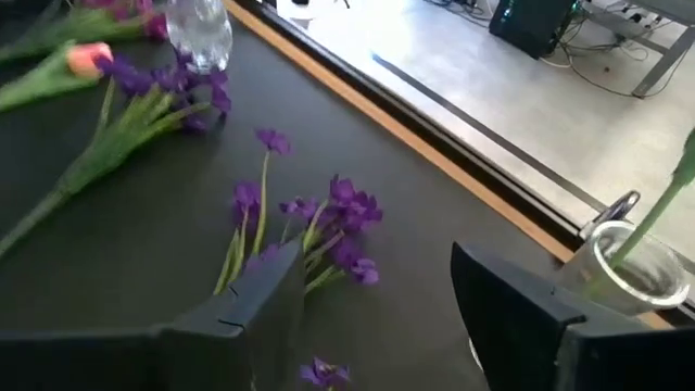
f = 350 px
range to the spot at (618, 93) - 8.1 feet
range to the spot at (567, 23) - 8.2 feet
range to the spot at (291, 116) - 1.4 feet
range to the spot at (429, 312) - 1.0 feet
range to the spot at (411, 27) - 8.7 feet
range to the spot at (381, 225) - 1.1 feet
camera depth of the spot at (439, 108) - 6.7 feet
